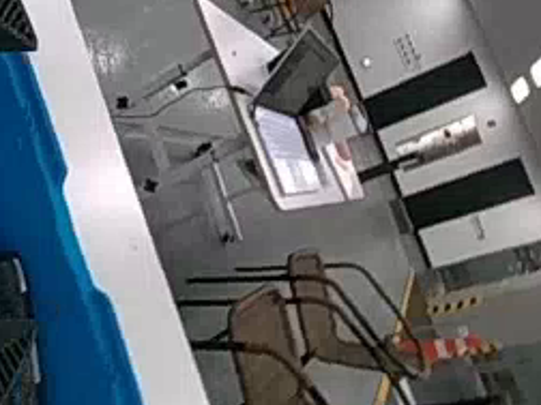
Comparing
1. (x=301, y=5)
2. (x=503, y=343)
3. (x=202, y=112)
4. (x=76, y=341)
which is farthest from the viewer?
(x=503, y=343)

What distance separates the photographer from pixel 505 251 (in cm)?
875.6

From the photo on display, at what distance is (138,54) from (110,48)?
234mm

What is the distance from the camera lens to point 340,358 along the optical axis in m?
1.778

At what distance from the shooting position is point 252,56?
138.0 cm

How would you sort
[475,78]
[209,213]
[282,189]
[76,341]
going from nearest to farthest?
1. [76,341]
2. [282,189]
3. [209,213]
4. [475,78]

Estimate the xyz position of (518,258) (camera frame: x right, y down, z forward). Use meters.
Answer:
(4.230, 0.949, 8.704)

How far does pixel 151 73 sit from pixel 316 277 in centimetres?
138.8

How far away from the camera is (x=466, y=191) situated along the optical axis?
875.6cm

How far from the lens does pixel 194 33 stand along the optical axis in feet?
10.101

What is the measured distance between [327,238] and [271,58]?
267.8cm

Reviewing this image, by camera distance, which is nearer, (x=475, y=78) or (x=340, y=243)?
(x=340, y=243)

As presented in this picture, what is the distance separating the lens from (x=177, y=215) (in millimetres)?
2035

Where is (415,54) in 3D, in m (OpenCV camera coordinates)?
(2.530, -2.644, 8.544)

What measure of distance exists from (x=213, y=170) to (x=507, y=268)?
7.862 meters

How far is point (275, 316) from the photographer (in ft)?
5.008

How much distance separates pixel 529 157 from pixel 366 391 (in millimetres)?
6378

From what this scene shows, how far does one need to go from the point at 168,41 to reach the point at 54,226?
260.2 cm

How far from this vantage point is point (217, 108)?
9.856 feet

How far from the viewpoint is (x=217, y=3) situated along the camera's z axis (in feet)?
12.210

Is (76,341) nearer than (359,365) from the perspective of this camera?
Yes

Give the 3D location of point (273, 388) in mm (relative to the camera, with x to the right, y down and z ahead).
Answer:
(3, 559, 1433)

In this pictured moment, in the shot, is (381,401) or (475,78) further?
(475,78)
